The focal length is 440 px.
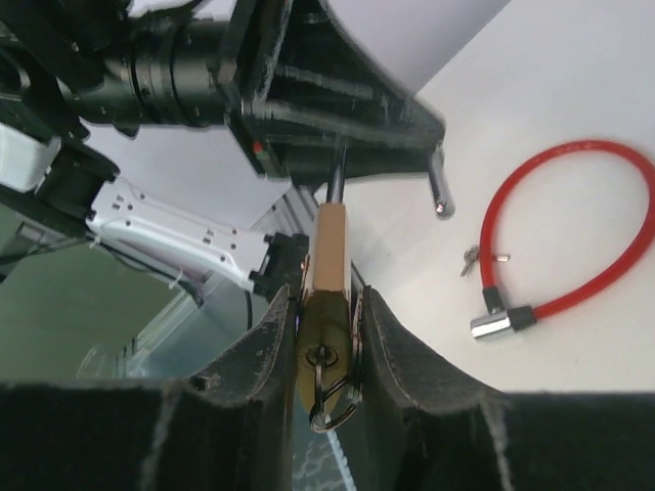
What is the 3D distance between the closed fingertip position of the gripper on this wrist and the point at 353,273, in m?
0.478

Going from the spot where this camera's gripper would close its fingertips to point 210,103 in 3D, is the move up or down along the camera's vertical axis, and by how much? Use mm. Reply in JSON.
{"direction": "up", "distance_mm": 88}

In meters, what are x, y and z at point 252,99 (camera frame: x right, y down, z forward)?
(-0.032, -0.063, 0.191)

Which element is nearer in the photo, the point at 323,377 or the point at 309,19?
the point at 323,377

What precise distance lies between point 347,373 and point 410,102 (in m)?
0.130

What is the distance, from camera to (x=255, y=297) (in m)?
0.748

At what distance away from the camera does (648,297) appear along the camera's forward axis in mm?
374

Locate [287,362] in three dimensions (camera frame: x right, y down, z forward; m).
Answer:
(-0.009, 0.026, 0.099)

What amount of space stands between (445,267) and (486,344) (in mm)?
111

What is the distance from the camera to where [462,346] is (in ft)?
1.533

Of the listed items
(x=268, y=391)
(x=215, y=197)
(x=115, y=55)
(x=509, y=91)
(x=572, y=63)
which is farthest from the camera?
(x=215, y=197)

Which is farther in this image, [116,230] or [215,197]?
[215,197]

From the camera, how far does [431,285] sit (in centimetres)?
53.0

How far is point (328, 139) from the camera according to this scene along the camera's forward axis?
19.8 cm

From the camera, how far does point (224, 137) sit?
0.747 m

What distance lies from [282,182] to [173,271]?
10.58 inches

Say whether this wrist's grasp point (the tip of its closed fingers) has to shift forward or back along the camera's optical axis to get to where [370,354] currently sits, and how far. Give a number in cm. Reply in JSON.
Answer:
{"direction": "back", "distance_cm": 4.3}

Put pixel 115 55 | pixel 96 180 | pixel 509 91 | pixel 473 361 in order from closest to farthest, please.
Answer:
pixel 115 55 → pixel 473 361 → pixel 96 180 → pixel 509 91

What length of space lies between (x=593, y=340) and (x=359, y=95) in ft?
1.076

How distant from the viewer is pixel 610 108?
0.483 metres

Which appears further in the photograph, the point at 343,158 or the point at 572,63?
the point at 572,63

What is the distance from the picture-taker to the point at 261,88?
0.631ft

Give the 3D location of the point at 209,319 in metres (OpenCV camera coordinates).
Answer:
(-0.216, 0.136, 0.811)

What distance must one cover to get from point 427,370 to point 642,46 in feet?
1.943

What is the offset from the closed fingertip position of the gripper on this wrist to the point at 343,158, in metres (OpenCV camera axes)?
(0.005, -0.057, 0.052)

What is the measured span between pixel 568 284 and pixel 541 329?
0.170 ft

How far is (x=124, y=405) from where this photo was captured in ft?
0.107
